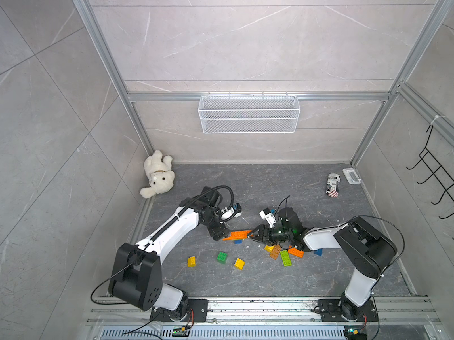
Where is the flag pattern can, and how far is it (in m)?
(333, 178), 1.111 m
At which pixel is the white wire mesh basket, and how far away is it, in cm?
(279, 116), 95.5 cm
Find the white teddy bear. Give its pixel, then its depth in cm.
(160, 175), 105.3 cm
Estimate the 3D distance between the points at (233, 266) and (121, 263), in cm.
49.4
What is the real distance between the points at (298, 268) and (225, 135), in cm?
73.6
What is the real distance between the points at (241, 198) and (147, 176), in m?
0.528
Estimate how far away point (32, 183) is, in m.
0.546
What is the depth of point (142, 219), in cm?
102.8
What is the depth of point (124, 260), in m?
0.435
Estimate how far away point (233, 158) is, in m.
1.254
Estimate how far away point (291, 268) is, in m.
0.853
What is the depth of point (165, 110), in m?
1.009
